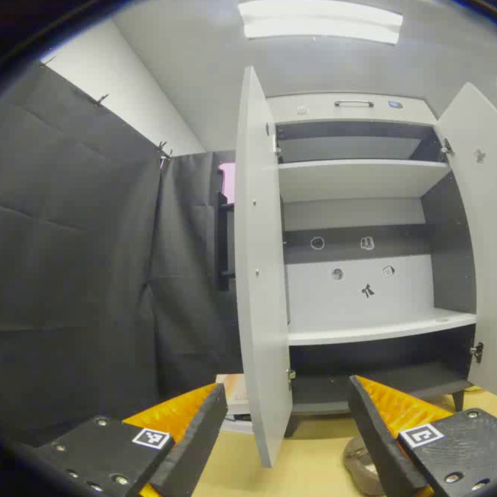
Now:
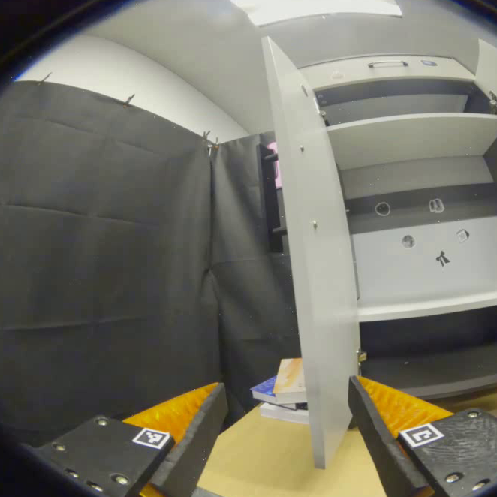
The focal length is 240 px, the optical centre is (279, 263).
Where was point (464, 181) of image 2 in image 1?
[397, 221]
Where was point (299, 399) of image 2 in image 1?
[239, 411]
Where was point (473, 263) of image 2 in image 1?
[395, 297]
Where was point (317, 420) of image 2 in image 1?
[260, 428]
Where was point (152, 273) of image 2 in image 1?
[94, 283]
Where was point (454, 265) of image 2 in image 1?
[378, 297]
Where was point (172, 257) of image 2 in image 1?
[114, 269]
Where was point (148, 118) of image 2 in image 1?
[112, 122]
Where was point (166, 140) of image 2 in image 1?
[124, 147]
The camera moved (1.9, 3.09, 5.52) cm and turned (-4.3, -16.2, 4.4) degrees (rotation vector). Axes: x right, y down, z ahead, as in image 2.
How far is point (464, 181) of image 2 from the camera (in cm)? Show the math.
Same point in image 1: (397, 221)
Lens distortion: too large to triangulate
Depth: about 48.5 cm
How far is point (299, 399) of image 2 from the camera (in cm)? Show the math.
Same point in image 1: (239, 411)
Lens distortion: too large to triangulate
Depth: about 48.5 cm
